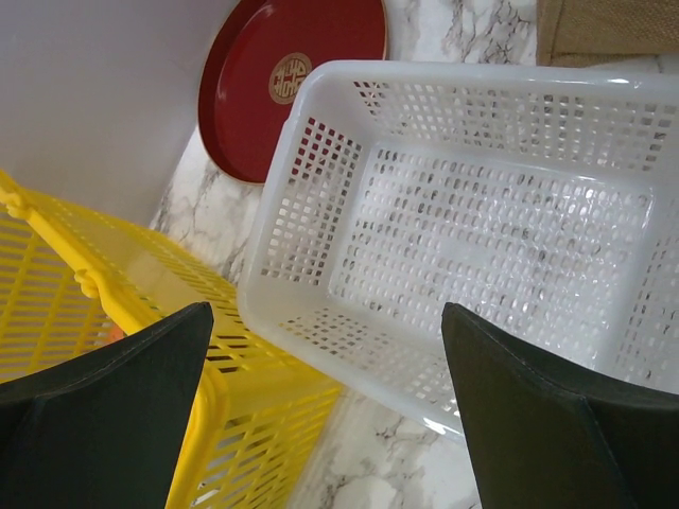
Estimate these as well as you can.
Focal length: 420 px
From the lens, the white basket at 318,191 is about 43.6 centimetres away.
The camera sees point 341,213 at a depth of 46.5 centimetres.
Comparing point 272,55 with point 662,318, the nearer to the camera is point 662,318.
